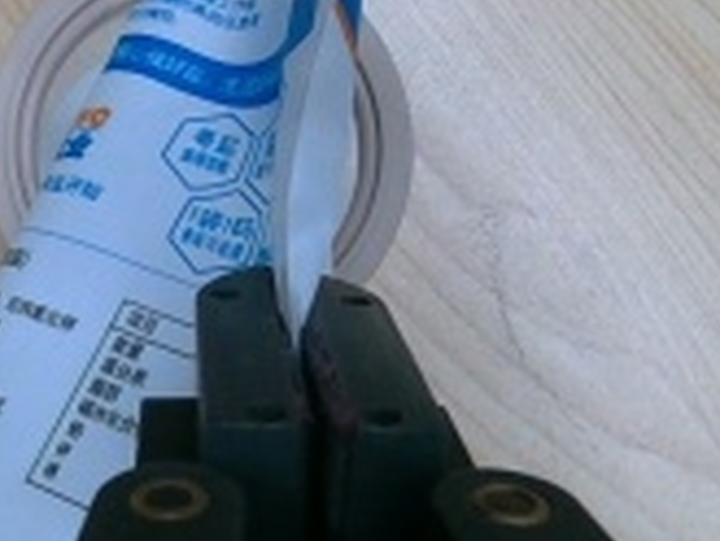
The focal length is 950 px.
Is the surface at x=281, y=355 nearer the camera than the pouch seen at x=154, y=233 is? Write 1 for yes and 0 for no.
1
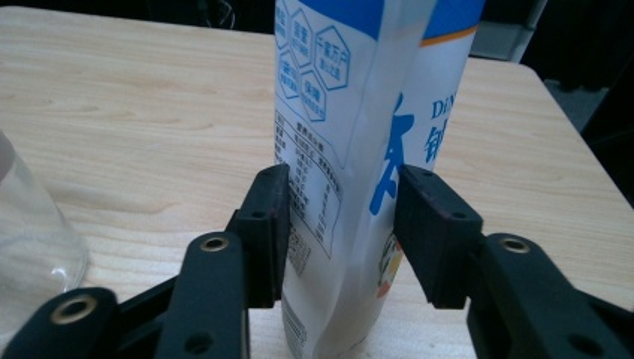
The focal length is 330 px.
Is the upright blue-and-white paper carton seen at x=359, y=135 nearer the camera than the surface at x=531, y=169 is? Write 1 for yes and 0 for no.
1
